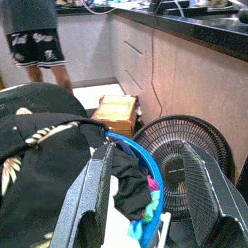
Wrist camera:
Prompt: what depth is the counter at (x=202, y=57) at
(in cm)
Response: 68.0 cm

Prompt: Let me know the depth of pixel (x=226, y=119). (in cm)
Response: 62.4 cm

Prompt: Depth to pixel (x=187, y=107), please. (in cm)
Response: 81.1 cm

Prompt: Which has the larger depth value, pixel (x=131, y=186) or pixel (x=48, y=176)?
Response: pixel (x=131, y=186)

